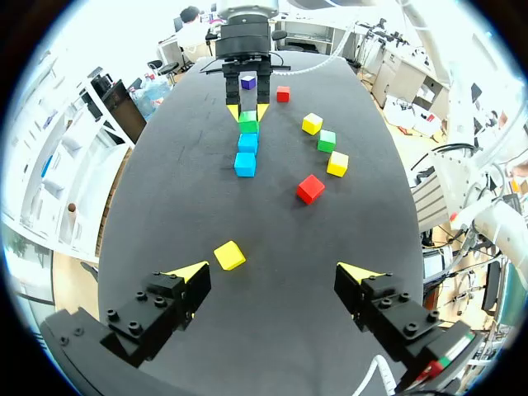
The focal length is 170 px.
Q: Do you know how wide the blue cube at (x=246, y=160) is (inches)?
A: 1.4 inches.
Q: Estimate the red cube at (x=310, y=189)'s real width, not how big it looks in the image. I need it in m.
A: 0.039 metres.
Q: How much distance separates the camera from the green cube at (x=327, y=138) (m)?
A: 0.298 metres.
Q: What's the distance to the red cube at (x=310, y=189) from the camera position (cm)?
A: 25.8 centimetres.
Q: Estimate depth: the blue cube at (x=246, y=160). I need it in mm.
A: 281 millimetres.
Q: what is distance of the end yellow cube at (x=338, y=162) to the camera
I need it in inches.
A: 10.8 inches.
